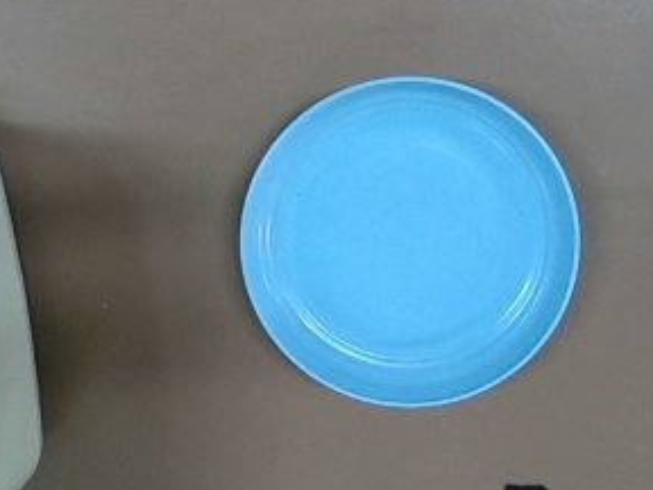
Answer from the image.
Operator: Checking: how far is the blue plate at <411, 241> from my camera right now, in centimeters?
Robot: 53.2
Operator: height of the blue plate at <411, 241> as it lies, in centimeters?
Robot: 1.7
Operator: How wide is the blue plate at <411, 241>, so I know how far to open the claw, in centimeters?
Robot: 19.9
